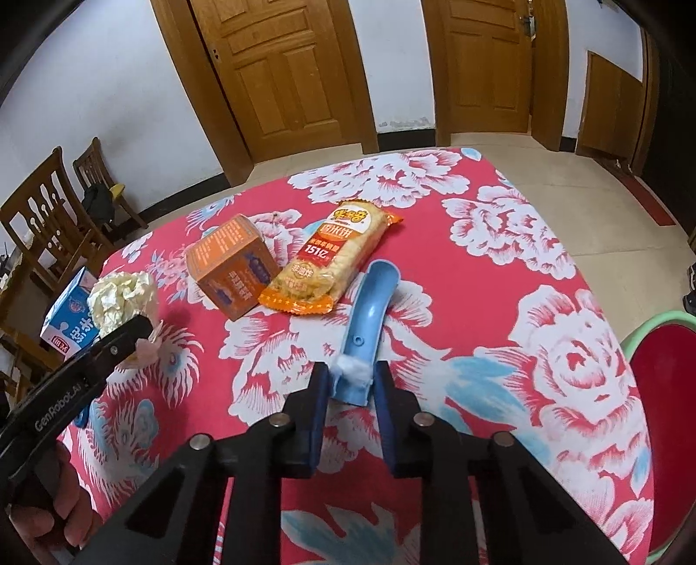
### i wonder if the orange snack packet is wider than 3cm
True or false?
True

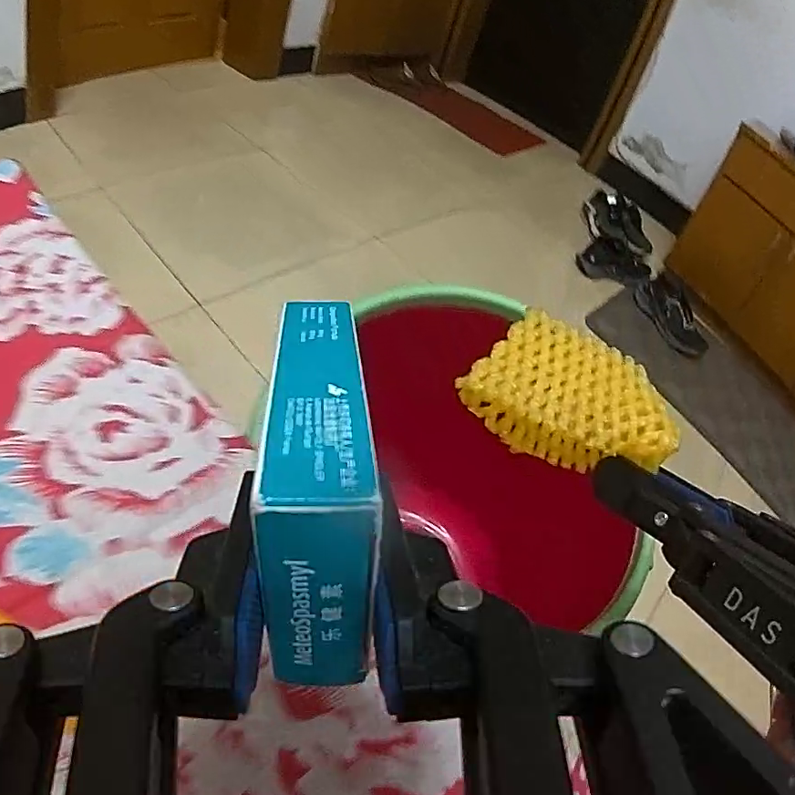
### i wonder if the teal medicine box is wider than 4cm
True or false?
False

